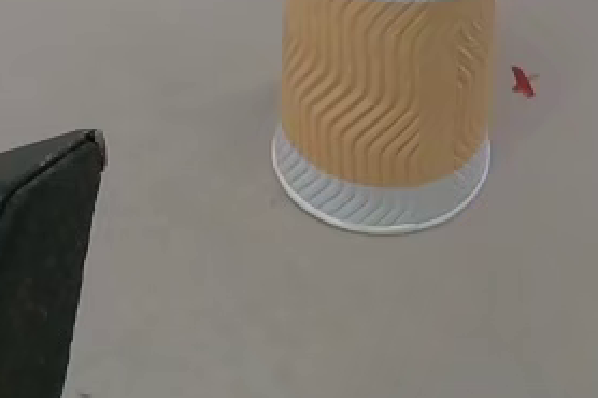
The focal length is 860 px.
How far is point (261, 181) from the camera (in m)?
0.263
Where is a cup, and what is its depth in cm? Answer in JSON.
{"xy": [381, 143], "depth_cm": 22.4}
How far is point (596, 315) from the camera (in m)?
0.228
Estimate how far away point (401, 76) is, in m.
0.215
